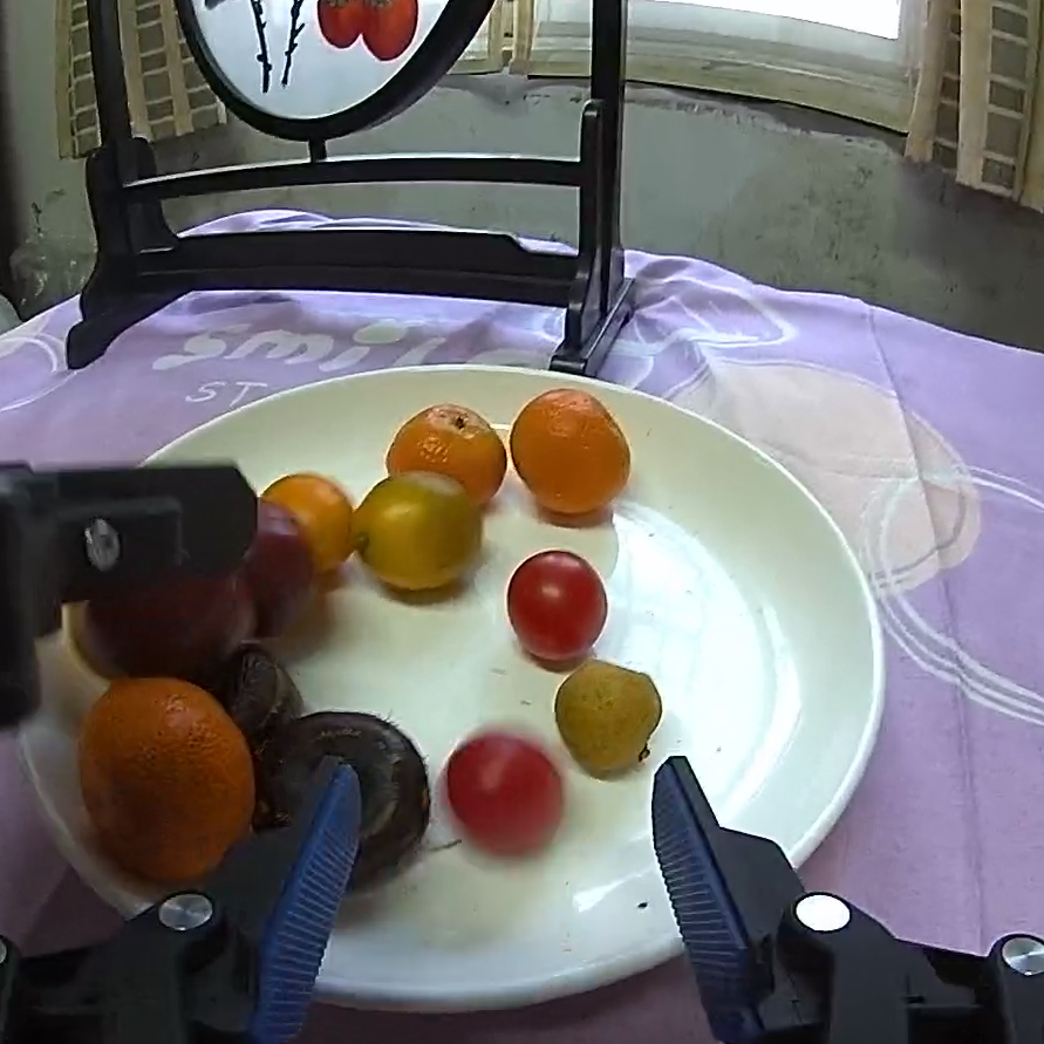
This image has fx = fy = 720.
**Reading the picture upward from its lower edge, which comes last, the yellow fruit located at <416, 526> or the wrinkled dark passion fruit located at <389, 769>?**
The yellow fruit.

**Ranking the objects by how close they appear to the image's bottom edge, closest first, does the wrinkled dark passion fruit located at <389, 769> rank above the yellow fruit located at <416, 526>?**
Yes.

